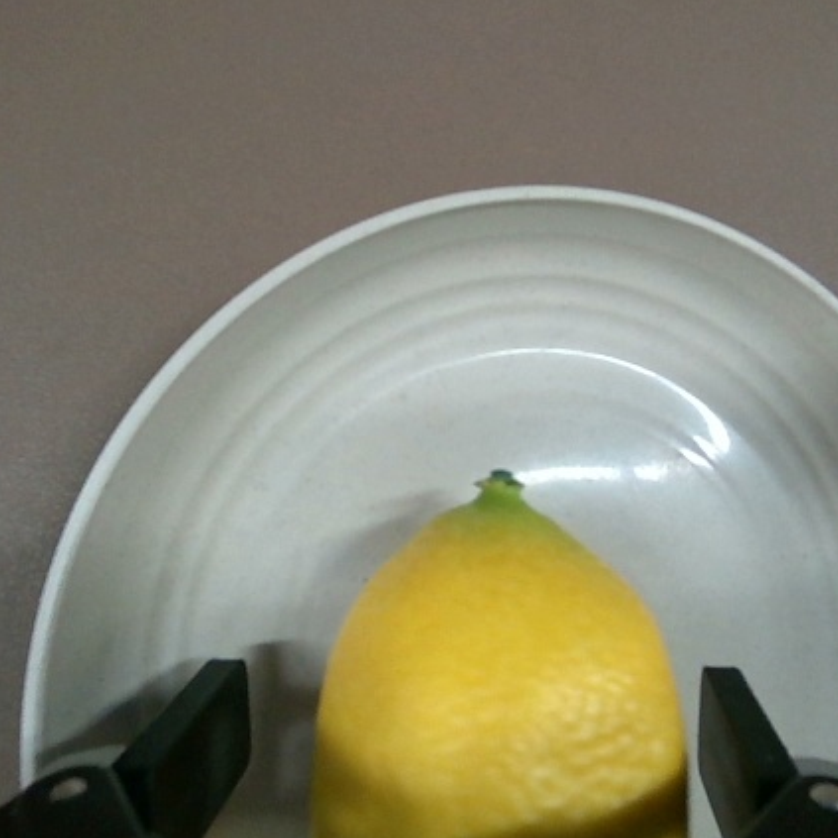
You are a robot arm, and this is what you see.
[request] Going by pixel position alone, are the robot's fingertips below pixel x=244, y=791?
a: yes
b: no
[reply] b
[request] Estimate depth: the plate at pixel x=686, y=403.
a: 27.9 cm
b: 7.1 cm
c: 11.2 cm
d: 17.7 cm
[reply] d
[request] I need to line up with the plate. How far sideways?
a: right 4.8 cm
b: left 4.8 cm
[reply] a
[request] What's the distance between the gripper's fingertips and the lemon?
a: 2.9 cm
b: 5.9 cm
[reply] b
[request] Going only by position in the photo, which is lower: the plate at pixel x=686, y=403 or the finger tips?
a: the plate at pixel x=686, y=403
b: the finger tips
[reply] b
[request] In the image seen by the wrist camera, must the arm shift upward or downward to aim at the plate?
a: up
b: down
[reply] a
